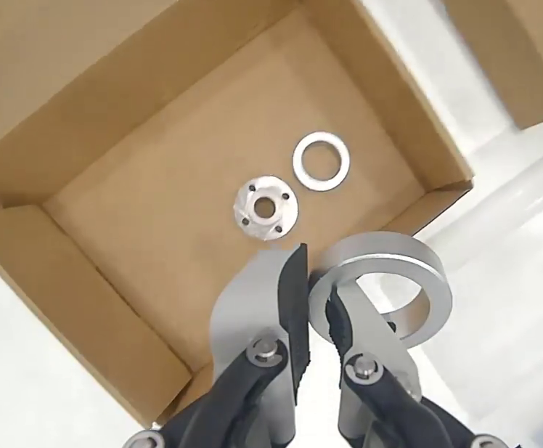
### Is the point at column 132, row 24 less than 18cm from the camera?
no

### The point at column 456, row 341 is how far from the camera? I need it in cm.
32cm

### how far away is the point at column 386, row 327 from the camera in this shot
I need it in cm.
10cm

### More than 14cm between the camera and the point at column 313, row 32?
yes

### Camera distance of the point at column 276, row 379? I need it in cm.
8cm

